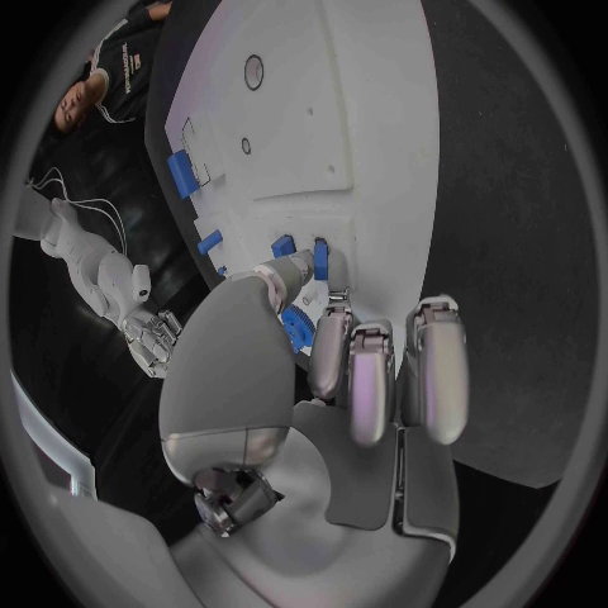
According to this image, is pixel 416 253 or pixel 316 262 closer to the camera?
pixel 416 253

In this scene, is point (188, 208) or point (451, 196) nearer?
point (451, 196)

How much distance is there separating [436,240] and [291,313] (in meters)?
0.181

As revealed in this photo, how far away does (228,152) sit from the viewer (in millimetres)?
150

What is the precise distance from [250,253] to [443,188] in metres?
0.233

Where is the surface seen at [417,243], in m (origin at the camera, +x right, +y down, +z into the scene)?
(0.068, -0.030, 0.092)

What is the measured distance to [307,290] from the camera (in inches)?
7.59

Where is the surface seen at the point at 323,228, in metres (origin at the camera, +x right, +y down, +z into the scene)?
(0.012, -0.045, 0.124)

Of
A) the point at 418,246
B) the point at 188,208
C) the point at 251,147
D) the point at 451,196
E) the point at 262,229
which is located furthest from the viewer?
the point at 188,208

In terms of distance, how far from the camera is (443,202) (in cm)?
6.9

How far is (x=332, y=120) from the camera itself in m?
0.076

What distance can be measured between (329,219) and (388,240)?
42 mm

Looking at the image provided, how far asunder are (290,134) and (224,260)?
0.812 feet

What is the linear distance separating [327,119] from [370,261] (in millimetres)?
83

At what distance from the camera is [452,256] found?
8.0 cm

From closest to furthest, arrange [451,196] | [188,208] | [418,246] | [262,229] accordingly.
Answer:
[451,196] < [418,246] < [262,229] < [188,208]

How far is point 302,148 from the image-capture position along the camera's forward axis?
97 millimetres

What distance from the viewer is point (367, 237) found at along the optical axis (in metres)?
0.113

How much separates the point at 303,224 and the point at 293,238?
0.021m

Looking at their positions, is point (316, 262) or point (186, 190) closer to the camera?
point (316, 262)

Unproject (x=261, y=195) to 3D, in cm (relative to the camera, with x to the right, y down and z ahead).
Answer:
(-4.2, -8.1, 14.6)

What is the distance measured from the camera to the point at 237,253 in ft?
0.836

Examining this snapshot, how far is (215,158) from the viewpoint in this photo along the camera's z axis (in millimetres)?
159
